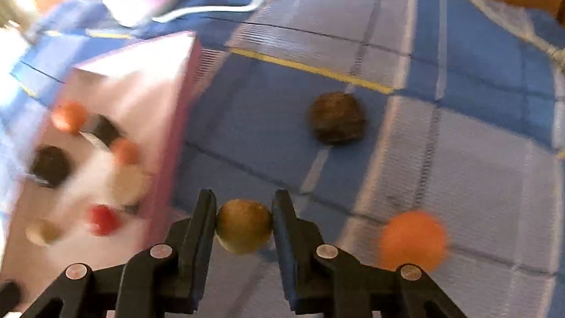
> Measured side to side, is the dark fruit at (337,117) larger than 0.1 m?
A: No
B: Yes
A
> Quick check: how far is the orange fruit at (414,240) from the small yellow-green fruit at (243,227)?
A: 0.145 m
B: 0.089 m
B
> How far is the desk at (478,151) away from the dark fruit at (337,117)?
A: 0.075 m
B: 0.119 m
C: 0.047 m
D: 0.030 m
B
